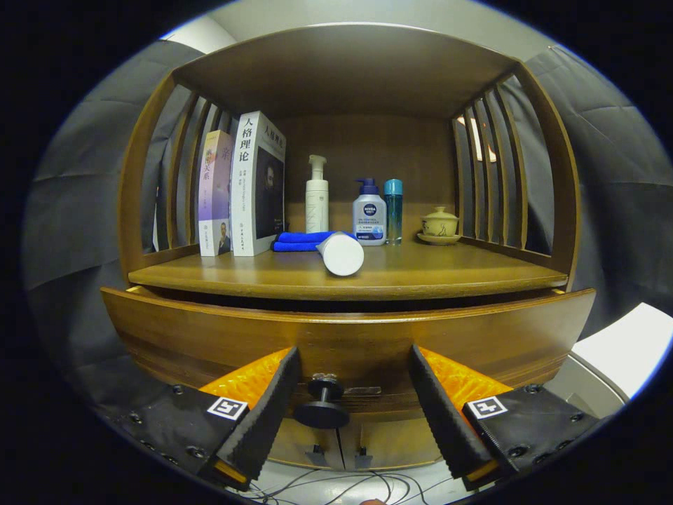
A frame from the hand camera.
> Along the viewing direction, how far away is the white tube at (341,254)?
0.201 m.
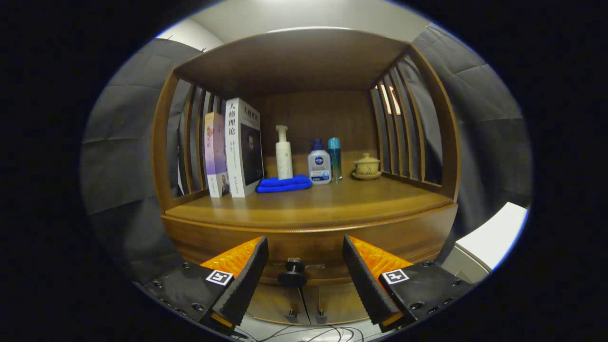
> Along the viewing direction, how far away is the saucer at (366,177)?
0.415 m.
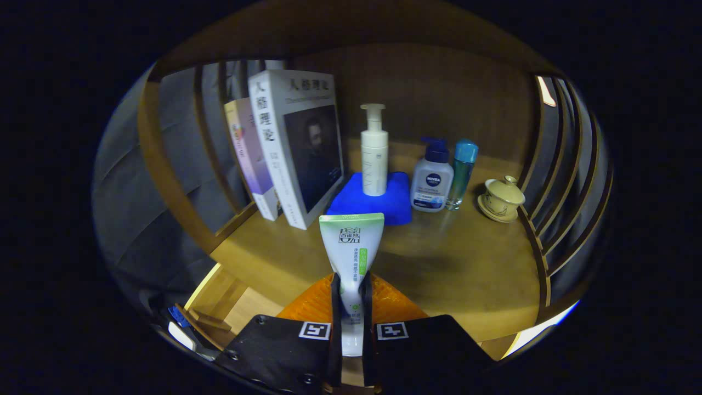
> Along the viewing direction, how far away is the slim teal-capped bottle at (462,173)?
0.241 m.
